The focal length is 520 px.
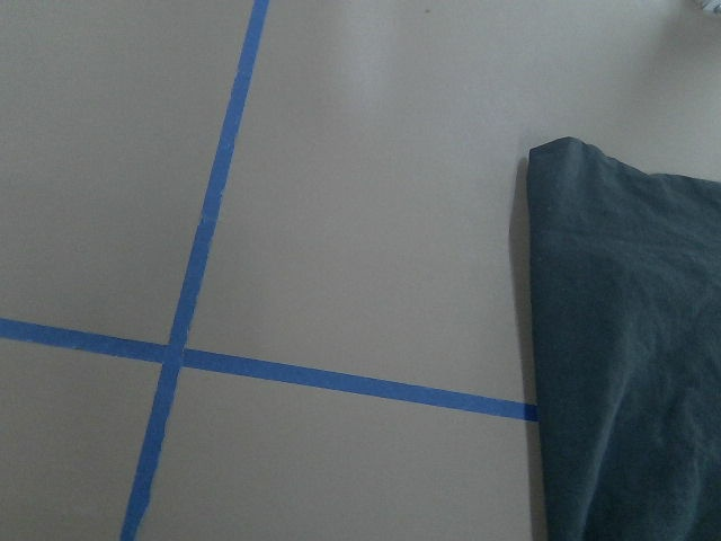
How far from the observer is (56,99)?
0.311m

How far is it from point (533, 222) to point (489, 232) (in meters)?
0.030

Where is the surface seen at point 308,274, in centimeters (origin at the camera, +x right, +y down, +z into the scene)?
(-3.2, 0.0, 31.4)

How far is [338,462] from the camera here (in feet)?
0.942

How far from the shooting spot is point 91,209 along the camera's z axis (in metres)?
0.297

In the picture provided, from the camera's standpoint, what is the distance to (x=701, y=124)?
0.425 meters

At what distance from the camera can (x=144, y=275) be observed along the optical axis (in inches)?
11.52

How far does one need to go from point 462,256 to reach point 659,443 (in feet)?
0.553

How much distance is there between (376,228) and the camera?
33.3 cm

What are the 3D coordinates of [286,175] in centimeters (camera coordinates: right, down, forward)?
(-4.7, -6.2, 33.0)

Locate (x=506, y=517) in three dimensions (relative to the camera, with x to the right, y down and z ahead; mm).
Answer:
(83, 140, 299)

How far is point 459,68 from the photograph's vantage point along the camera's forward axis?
0.386 meters

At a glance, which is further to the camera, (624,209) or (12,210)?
(624,209)

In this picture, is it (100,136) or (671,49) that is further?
(671,49)

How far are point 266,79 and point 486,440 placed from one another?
0.876 feet

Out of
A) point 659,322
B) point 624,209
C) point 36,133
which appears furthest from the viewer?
point 624,209

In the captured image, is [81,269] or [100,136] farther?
[100,136]

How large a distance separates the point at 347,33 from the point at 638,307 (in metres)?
0.273

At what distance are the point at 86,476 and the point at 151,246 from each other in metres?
0.124

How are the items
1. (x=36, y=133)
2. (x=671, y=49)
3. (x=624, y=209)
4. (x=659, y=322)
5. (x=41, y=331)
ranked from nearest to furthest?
(x=41, y=331)
(x=36, y=133)
(x=659, y=322)
(x=624, y=209)
(x=671, y=49)

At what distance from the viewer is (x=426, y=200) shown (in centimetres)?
34.7

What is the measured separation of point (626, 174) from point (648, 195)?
0.024 m

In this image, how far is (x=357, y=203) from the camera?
0.335 meters
